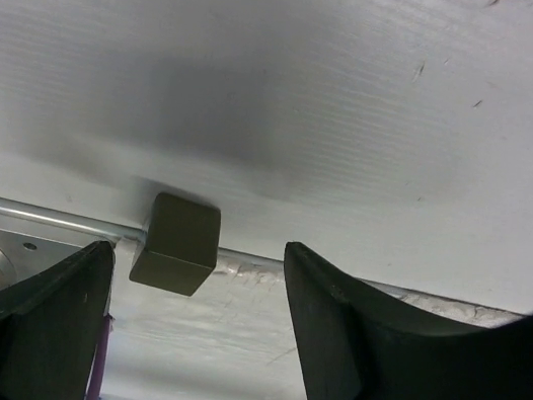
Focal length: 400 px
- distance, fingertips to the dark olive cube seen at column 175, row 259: 0.8 cm
